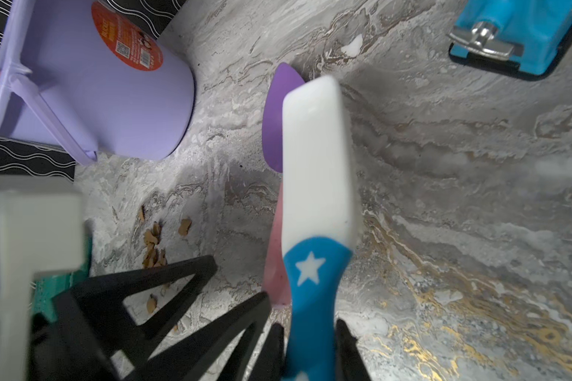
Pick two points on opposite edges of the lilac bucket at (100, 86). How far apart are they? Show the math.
True size ≈ 16.9 cm
Edges: (76, 160), (112, 11)
Size in pixels = sqrt((112 - 76)^2 + (160 - 11)^2) = 153 px
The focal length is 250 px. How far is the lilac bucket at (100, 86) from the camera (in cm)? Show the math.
Distance from the camera = focal length * true size / size in pixels = 250 * 16.9 / 153 = 27.6 cm
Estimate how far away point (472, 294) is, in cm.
15.4
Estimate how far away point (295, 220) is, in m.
0.11
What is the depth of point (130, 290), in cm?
16.1
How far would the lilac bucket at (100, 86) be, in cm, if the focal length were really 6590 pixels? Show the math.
Distance from the camera = focal length * true size / size in pixels = 6590 * 16.9 / 153 = 727.9 cm
